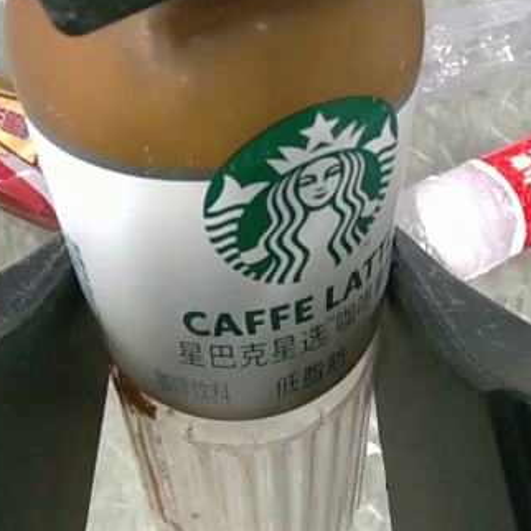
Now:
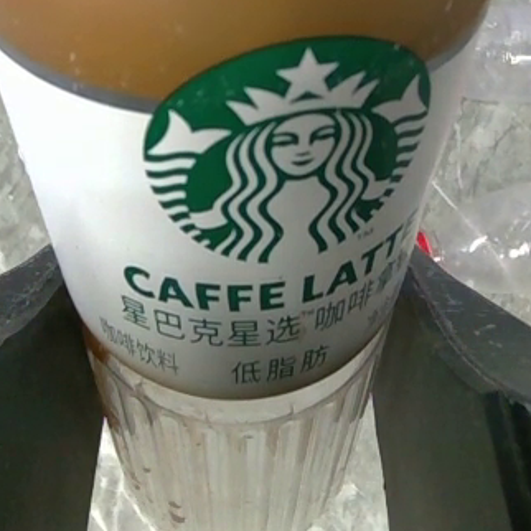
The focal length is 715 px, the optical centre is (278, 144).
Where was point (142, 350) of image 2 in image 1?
moved
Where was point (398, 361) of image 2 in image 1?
on the gripper
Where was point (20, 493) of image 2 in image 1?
on the gripper
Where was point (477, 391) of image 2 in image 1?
on the gripper
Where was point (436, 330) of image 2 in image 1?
on the gripper
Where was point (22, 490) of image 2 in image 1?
on the gripper
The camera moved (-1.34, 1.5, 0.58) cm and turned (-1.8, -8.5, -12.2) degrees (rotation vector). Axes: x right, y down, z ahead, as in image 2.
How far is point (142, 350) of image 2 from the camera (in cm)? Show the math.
In image 1: it moved, so can't triangulate
Depth ≈ 9.1 cm
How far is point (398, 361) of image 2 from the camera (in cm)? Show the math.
In image 1: it moves with the camera, so can't triangulate
Depth ≈ 10.8 cm
